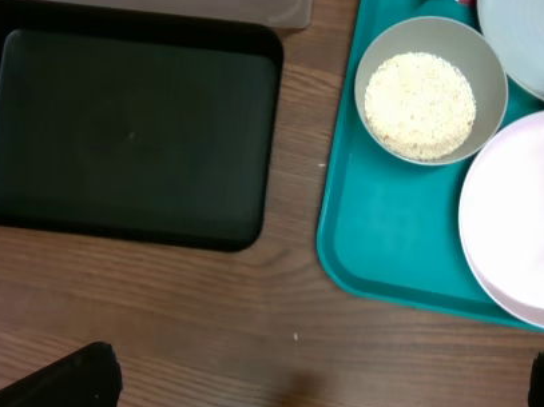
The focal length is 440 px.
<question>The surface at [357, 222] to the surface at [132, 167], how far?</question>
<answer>0.204 m</answer>
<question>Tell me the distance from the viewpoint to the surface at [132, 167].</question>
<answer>0.403 m</answer>
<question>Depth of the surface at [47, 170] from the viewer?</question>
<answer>0.412 m</answer>
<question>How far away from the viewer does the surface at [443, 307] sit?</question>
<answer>0.348 m</answer>
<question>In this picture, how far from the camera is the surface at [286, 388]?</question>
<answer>0.372 m</answer>
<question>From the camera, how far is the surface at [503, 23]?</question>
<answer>0.368 m</answer>
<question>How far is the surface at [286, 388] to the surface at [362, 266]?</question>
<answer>0.125 m</answer>
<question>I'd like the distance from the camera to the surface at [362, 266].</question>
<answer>0.370 m</answer>
